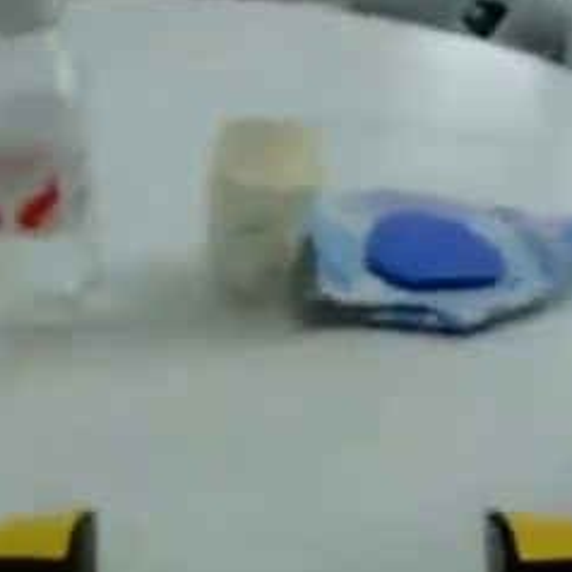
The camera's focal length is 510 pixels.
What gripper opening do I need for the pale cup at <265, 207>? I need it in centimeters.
5 cm

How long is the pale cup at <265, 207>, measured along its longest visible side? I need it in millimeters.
102 mm

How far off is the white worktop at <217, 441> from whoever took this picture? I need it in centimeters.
22 cm

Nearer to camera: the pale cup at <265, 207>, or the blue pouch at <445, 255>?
the pale cup

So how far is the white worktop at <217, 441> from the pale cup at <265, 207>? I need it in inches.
4 in

